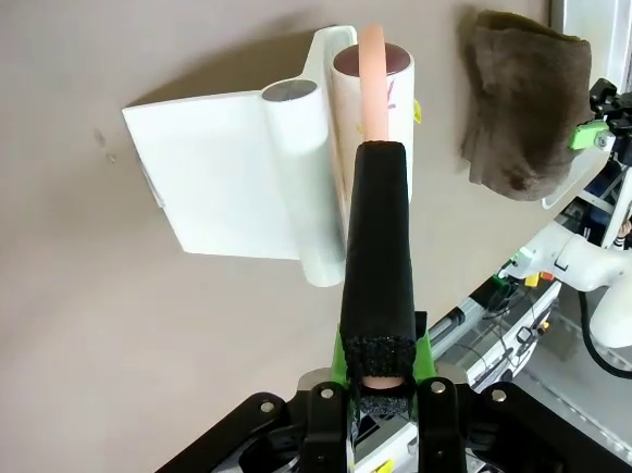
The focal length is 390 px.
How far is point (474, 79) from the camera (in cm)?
34.2
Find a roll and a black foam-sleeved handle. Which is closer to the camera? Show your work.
Roll: pixel (296, 109), depth ≈ 14.3 cm
Black foam-sleeved handle: pixel (378, 288), depth ≈ 10.6 cm
Compare the depths: 10.6 < 14.3
Answer: black foam-sleeved handle
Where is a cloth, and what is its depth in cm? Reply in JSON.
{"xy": [528, 70], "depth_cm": 27.7}
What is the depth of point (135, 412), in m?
0.278
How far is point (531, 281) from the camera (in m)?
1.044
